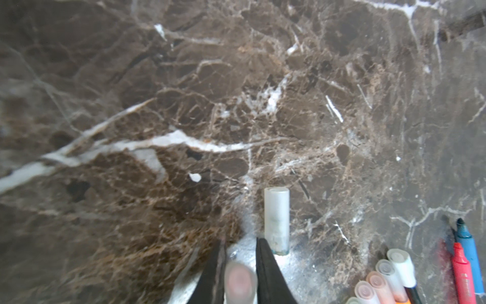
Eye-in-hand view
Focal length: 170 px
> Say whether the arm needs to shift left or right to align with the loose cap at x=277, y=219. Reply in plain English.
Hmm, right.
> Tell me the along-axis distance from the gripper's tips to the loose cap at x=277, y=219. Reply in plain English.
About 1.2 centimeters, forward only.
